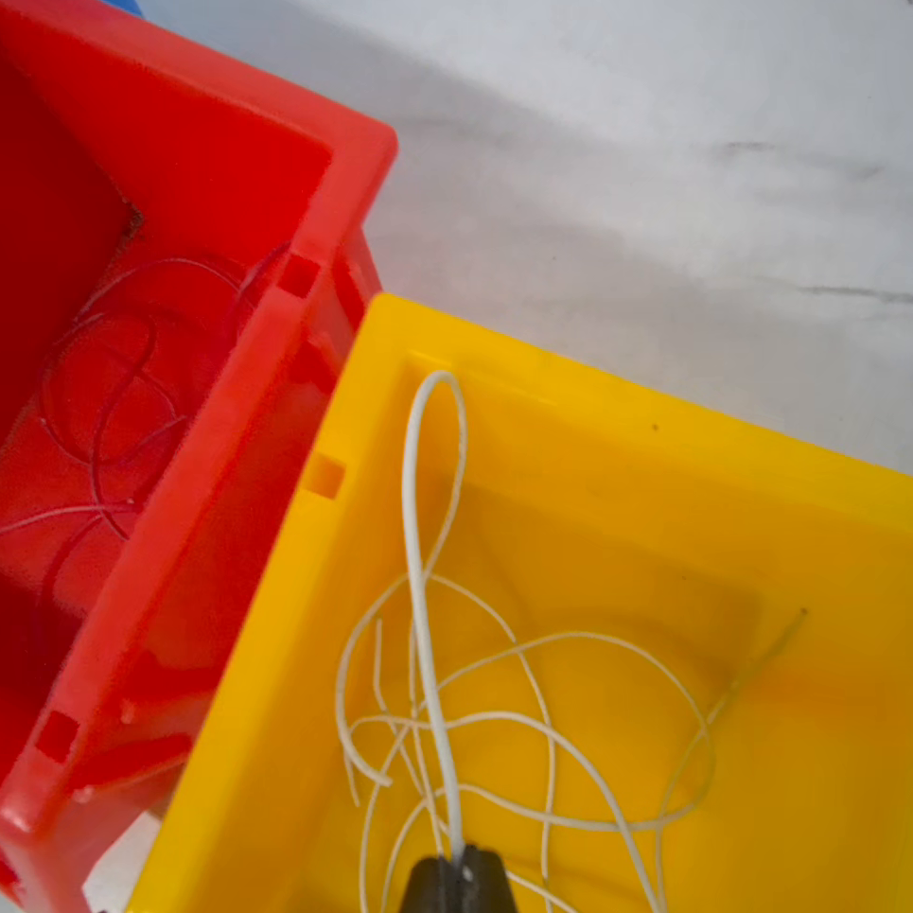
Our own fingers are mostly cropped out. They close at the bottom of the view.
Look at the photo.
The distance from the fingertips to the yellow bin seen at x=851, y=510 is 8.6 cm.
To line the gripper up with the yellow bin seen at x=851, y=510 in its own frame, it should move 6.6 cm right and 4.3 cm up.
